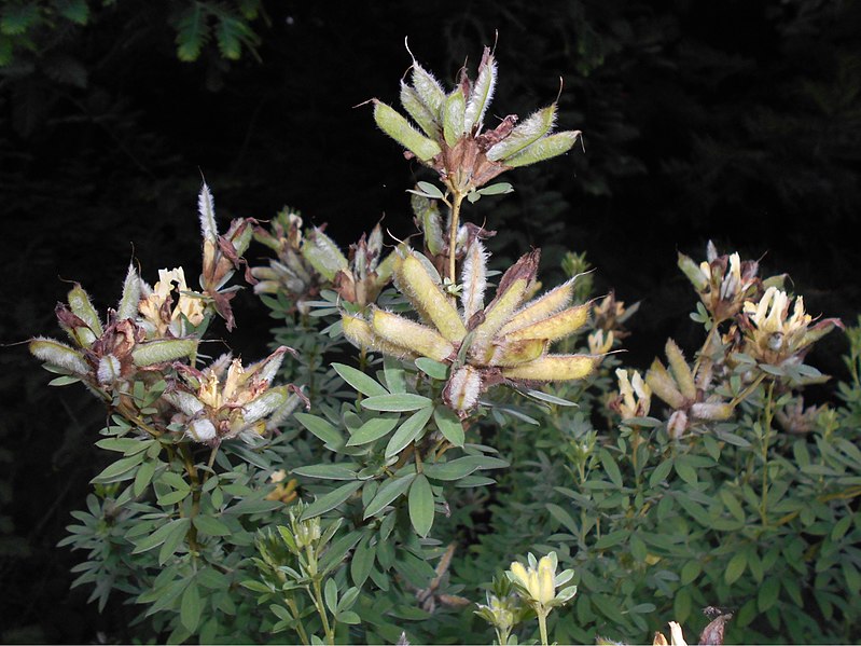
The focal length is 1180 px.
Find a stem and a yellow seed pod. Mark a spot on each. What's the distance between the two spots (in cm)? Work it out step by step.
Stem: at (765, 451), depth ≈ 45.4 cm
Yellow seed pod: at (553, 368), depth ≈ 30.7 cm
Gap in the image plane ≈ 10.4 cm
Depth gap = 45.4 - 30.7 = 14.7 cm
Distance = √(gap in the image plane² + depth gap²) = √(10.4² + 14.7²) = 18.0 cm
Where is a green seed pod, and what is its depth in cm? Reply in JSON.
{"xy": [481, 92], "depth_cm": 31.6}
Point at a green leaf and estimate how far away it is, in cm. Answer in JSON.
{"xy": [396, 402], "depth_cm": 30.8}
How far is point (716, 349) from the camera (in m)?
0.451
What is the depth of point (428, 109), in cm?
32.6
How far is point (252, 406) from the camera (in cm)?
34.0
